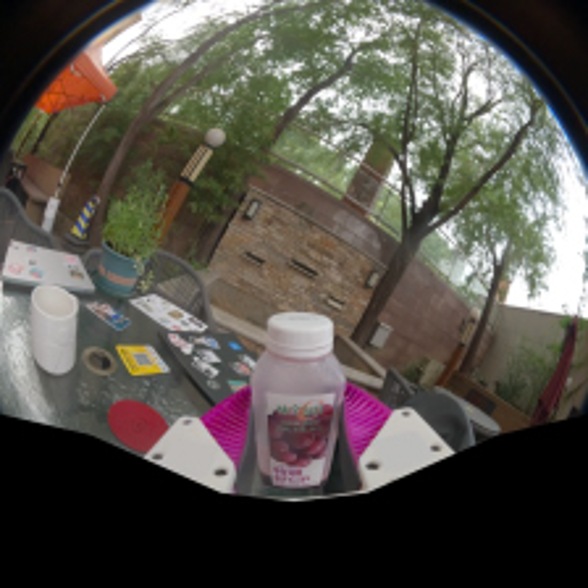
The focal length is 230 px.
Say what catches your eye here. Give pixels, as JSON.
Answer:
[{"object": "clear plastic bottle", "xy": [297, 402]}, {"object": "white cup", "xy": [53, 329]}, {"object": "brick wall", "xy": [290, 250]}, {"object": "glass-topped table", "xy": [80, 389]}]

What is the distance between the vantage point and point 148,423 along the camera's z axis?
207mm

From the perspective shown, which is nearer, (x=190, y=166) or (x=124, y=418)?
(x=124, y=418)

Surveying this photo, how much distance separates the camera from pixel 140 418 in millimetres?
206

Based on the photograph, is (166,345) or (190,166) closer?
(166,345)

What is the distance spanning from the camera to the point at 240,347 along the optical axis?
0.544 metres

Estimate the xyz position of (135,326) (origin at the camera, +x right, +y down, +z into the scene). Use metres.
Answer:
(-0.337, 0.072, 0.392)

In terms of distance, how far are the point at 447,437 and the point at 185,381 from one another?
563 millimetres

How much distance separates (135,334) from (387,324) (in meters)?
3.982

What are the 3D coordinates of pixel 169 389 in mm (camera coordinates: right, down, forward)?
(-199, 153, 299)

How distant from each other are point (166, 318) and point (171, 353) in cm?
15.1

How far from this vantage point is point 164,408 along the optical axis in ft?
0.831

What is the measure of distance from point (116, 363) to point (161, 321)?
22.8cm

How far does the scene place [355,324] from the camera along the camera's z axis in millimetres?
3790

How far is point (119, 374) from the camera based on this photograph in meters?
0.249

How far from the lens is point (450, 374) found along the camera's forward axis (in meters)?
3.270

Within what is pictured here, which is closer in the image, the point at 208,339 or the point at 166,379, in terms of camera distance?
the point at 166,379

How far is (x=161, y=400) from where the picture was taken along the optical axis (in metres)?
0.265
